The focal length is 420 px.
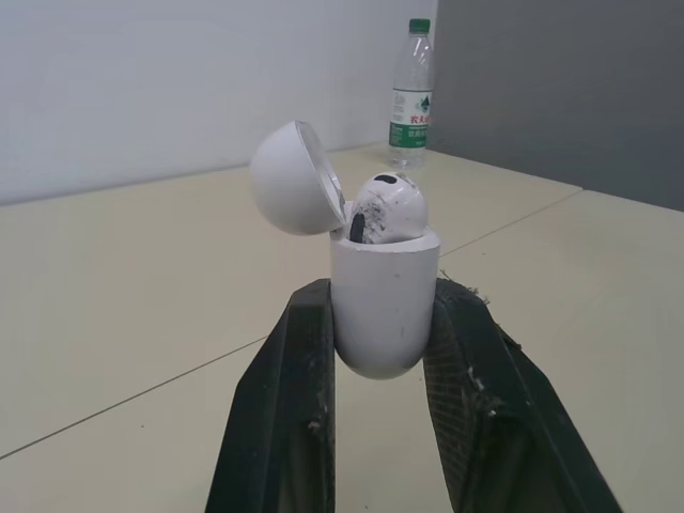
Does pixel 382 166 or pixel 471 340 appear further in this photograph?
pixel 382 166

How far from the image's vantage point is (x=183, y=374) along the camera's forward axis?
25.5 cm

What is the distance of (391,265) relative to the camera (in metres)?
0.073

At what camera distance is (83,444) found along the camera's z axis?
208 millimetres

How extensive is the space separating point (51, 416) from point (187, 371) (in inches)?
2.81

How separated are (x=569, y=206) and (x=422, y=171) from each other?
0.757ft

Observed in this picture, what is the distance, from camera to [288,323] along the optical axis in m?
0.074

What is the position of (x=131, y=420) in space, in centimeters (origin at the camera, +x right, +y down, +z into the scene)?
(-11.3, 8.7, 22.2)

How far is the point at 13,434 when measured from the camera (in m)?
0.210

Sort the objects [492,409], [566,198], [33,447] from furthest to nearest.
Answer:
[566,198]
[33,447]
[492,409]

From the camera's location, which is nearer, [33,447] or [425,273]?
[425,273]

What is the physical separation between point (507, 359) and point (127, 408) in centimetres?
22.8

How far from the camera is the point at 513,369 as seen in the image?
2.54 inches

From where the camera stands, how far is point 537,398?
0.204 ft

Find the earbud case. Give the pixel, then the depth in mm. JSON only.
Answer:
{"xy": [384, 306], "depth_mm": 75}

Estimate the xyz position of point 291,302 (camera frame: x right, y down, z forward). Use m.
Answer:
(-0.010, 0.009, 0.080)

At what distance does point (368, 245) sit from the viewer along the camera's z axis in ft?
0.245
